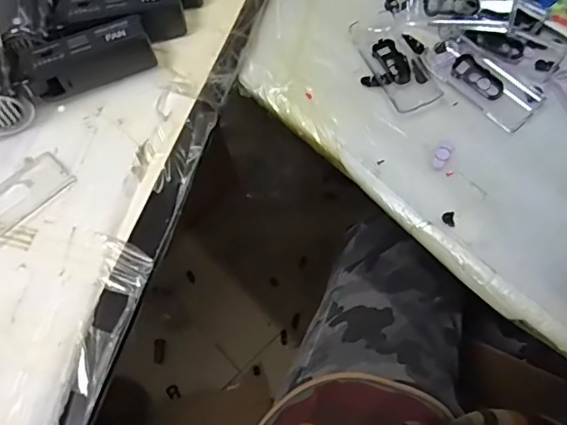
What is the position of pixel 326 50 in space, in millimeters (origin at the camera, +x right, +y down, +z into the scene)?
(41, -155, 505)

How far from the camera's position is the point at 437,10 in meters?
0.497

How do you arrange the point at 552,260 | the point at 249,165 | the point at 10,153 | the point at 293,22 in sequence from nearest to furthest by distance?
1. the point at 552,260
2. the point at 10,153
3. the point at 293,22
4. the point at 249,165

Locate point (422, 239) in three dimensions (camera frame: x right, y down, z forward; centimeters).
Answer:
(11.4, 2.2, 42.3)

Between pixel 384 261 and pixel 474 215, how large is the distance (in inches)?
7.21

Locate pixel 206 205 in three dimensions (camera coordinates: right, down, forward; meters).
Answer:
(-0.182, -0.017, 1.258)

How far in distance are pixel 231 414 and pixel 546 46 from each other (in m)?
0.913

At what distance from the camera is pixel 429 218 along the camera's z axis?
421 millimetres

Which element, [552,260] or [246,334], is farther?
[246,334]

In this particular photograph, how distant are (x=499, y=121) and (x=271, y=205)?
32.54 inches

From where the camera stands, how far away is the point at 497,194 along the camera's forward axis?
42.2 cm

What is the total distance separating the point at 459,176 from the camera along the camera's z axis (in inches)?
17.05

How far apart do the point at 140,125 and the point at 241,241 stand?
790mm

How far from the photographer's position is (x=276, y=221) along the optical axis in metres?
1.238

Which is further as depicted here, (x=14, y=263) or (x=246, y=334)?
(x=246, y=334)

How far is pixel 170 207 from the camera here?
43.7cm

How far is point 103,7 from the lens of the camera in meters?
0.476

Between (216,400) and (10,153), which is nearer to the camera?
(10,153)

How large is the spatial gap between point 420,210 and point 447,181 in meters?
0.036

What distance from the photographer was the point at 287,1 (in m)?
0.529

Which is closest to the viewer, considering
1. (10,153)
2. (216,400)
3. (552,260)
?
(552,260)

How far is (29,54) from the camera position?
1.482 ft

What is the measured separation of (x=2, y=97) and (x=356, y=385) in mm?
406
